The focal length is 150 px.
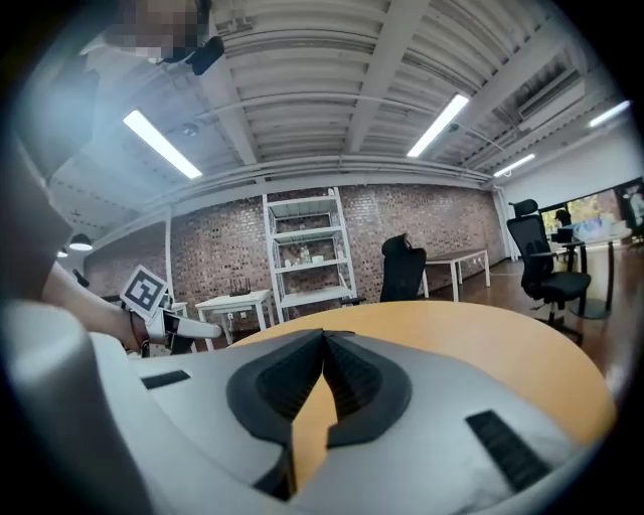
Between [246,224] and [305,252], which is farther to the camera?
[246,224]

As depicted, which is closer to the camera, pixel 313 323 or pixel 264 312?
pixel 313 323

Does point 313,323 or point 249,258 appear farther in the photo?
point 249,258

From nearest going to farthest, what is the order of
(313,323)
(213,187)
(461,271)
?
(313,323)
(213,187)
(461,271)

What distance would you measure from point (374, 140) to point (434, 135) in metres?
1.015

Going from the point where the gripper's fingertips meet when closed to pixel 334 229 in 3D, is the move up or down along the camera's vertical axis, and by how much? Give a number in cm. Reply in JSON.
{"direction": "up", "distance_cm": 36.0}

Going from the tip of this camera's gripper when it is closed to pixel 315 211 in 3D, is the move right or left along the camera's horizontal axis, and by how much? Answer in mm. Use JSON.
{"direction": "left", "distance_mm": 152}

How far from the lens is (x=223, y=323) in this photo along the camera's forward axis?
182.9 centimetres

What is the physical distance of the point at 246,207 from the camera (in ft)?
7.463

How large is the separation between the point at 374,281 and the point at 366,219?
1.022 m

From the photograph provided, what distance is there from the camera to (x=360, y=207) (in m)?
2.462

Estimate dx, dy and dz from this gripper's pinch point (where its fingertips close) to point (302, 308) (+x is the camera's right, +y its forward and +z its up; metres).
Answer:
(-0.346, 2.090, -0.743)

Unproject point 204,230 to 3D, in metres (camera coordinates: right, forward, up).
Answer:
(-2.063, 2.169, 0.421)

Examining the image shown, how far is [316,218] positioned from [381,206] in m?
1.170

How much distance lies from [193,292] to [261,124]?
274.2 centimetres

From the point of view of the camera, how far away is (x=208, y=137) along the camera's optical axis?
1411mm

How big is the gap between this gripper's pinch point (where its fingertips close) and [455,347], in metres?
0.351

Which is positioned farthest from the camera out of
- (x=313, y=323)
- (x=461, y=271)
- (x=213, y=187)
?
(x=461, y=271)

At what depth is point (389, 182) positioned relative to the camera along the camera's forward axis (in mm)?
2523

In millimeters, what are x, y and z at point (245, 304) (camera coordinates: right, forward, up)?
(-828, 1407, -501)

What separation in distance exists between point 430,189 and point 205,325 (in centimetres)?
374.4

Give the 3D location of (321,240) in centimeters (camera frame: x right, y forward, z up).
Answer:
(-6.7, 234.3, 22.8)

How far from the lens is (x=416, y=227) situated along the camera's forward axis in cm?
253.2

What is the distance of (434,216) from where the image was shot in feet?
8.533

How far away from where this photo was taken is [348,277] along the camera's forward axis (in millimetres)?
2320

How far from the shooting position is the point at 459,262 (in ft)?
8.306

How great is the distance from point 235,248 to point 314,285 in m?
1.371
